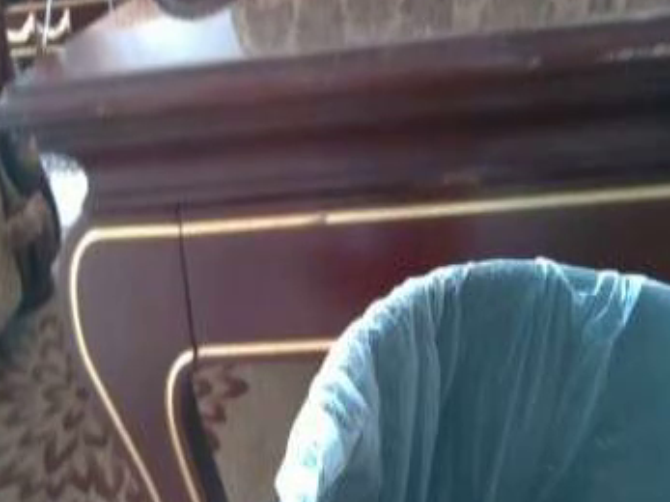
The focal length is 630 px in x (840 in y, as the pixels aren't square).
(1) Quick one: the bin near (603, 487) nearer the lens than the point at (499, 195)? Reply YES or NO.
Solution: YES
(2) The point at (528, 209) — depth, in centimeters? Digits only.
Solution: 54.5
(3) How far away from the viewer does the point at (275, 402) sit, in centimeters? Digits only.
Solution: 105.1
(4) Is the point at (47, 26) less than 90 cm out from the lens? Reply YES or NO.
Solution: NO
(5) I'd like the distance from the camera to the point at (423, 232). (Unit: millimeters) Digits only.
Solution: 551
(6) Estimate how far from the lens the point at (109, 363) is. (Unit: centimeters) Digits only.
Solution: 58.7
